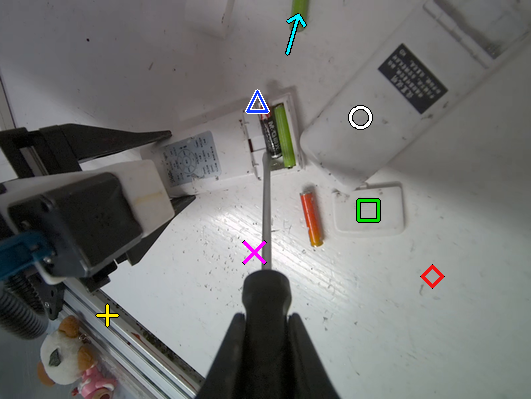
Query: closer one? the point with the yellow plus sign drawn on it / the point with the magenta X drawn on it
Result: point with the magenta X drawn on it
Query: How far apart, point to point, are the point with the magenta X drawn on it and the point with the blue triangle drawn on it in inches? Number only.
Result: 5.0
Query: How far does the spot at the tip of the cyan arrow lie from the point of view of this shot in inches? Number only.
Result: 6.0
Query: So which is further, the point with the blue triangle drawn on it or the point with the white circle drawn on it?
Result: point with the blue triangle drawn on it
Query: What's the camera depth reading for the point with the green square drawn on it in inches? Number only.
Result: 6.5
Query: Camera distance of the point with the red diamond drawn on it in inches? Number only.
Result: 6.4
